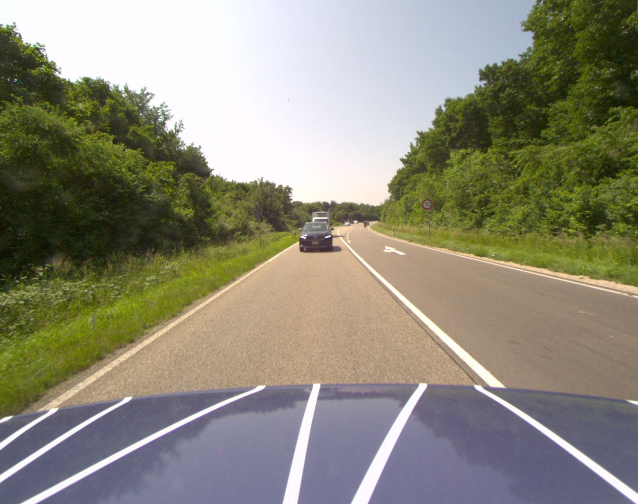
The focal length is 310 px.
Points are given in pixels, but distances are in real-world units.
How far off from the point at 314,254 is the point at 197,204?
25.3 ft

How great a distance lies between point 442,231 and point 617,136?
44.0ft

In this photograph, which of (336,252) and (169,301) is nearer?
(169,301)

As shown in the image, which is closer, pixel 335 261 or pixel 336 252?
pixel 335 261

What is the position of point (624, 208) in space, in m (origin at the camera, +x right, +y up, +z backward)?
(10.78, 1.55, -11.09)

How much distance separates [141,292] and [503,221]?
19.1 meters

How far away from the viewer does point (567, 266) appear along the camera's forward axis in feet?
29.2

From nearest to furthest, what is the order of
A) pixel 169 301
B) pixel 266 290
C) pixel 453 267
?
pixel 169 301
pixel 266 290
pixel 453 267

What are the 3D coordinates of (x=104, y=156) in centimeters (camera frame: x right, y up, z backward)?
(-779, 347, -1109)

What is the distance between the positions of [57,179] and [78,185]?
742 mm

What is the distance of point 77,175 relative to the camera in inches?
406

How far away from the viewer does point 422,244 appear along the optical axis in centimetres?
2019

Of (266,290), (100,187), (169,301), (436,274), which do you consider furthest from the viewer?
(100,187)

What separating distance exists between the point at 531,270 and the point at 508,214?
10.9 meters

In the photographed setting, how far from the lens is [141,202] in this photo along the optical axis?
46.0 feet

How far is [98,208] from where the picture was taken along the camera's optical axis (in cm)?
1188

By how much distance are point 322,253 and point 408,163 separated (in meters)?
52.9

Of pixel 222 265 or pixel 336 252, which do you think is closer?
pixel 222 265

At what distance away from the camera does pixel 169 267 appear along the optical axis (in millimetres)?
10581

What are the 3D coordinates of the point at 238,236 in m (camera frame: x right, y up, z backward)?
(-6.59, 1.37, -25.74)

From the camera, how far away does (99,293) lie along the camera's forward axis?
7159 mm

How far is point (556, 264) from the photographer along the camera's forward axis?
9511 millimetres

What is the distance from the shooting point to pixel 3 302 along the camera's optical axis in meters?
5.97
